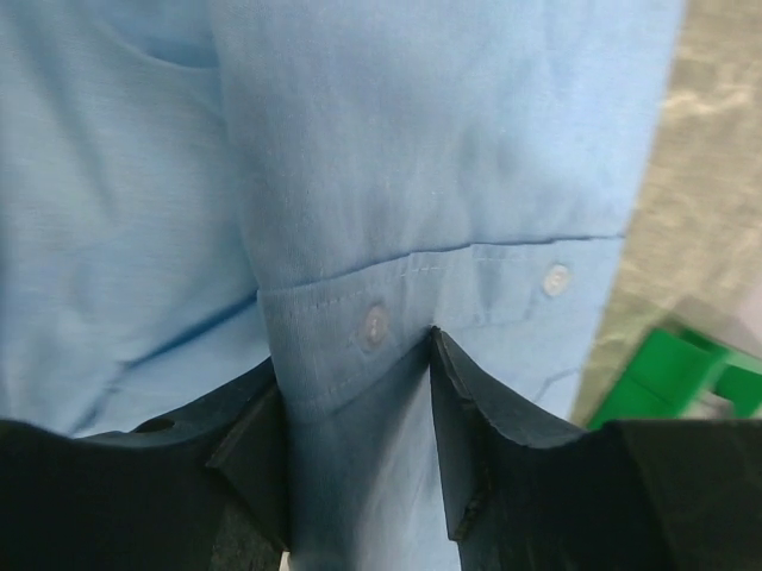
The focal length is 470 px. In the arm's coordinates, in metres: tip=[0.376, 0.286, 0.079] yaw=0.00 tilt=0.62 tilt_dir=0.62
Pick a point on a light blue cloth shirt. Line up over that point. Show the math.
Light blue cloth shirt: pixel (307, 183)
Going straight down, the gripper lands at: (373, 341)
Offset right in the picture ≈ -0.011 m
Offset up in the picture ≈ 0.049 m
Picture right, in the arm's axes = (cos(yaw), sin(yaw)) = (cos(0.00), sin(0.00)) = (1.000, 0.000)
Picture up, in the arm's axes = (-sin(yaw), cos(yaw)) = (0.000, 1.000)
Move = offset right × picture right + offset up × picture up = -0.011 × (1.000, 0.000) + 0.049 × (0.000, 1.000) = (-0.011, 0.049) m
Target = tip + move = (0.376, 0.286) + (-0.011, 0.049) = (0.365, 0.335) m
Length of the move = √((-0.011)² + 0.049²) = 0.050 m
Lined up to begin with (within 0.02 m)? 0.050 ≥ 0.02, so no
